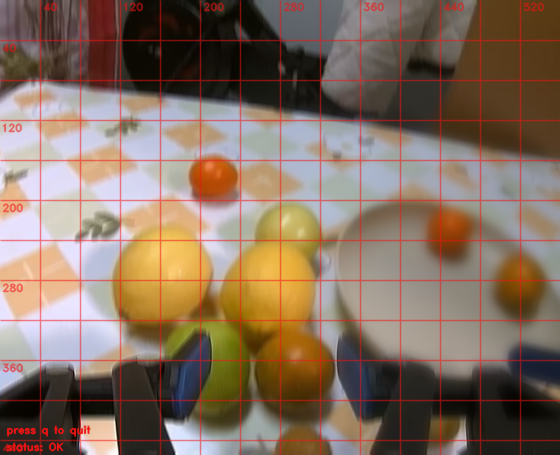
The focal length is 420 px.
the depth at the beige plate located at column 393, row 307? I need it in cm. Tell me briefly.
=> Approximately 28.2 cm.
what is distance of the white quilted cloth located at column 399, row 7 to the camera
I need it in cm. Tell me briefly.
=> I'd say 71.3 cm.
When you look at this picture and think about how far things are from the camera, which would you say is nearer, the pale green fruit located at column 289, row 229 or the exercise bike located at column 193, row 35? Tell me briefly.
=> The pale green fruit is nearer the lens.
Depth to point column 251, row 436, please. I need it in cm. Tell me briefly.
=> The camera is 20.0 cm from point column 251, row 436.
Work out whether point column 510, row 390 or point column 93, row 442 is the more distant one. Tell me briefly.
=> It's point column 93, row 442.
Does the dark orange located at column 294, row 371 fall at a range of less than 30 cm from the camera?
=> Yes
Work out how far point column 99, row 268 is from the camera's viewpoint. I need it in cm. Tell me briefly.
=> Roughly 27.2 cm from the viewpoint.
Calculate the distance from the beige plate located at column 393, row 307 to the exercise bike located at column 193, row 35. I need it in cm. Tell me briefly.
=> Approximately 112.5 cm.
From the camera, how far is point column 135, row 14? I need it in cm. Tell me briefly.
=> About 120.3 cm.
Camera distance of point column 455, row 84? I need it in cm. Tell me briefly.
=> Its depth is about 65.2 cm.
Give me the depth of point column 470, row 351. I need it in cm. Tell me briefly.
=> Approximately 26.0 cm.
